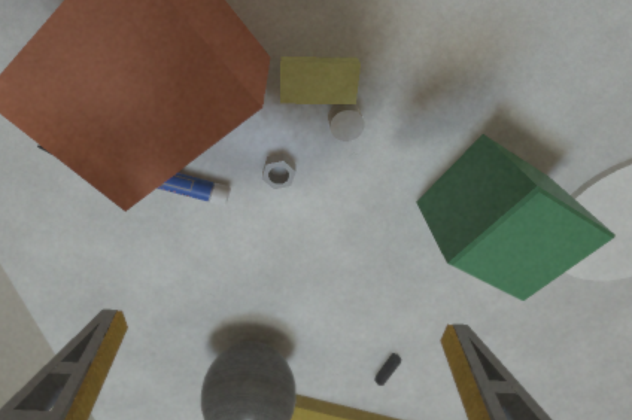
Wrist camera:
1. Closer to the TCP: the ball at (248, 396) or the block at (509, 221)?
Closest is the block.
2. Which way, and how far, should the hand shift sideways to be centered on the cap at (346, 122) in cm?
My estimate is 2.7 centimeters right.
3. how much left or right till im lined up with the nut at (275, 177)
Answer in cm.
From here, 0.8 centimeters left.
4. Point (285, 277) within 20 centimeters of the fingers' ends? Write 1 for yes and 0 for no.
1
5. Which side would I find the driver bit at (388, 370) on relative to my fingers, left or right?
From what I can see, right.
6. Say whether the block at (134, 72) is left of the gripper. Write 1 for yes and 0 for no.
1
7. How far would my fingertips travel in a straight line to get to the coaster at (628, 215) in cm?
Looks like 21.9 centimeters.
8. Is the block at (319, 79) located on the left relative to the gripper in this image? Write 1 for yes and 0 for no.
0
